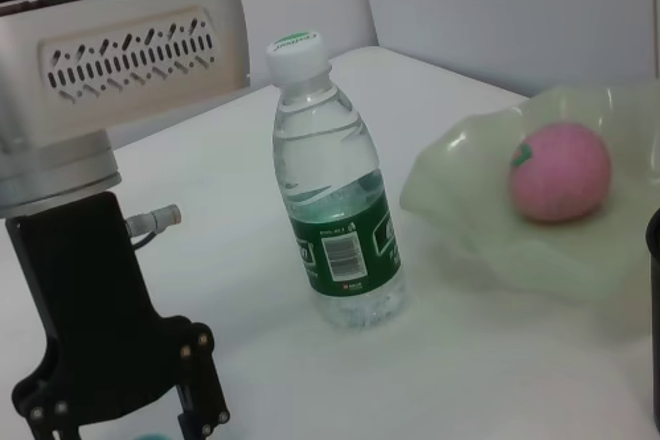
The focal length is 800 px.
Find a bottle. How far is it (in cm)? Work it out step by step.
Location: (326, 152)
Opposite edges: (289, 35), (372, 325)
Size in pixels = √((372 − 289)² + (325 − 35)²) = 302 px
Actual size ≈ 18.0 cm
Distance from the camera = focal length × actual size / size in pixels = 800 × 18.0 / 302 = 47.7 cm
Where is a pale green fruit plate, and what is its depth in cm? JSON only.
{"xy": [651, 126], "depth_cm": 54.0}
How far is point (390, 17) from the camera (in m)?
0.89
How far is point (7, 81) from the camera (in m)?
0.28
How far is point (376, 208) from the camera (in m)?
0.46
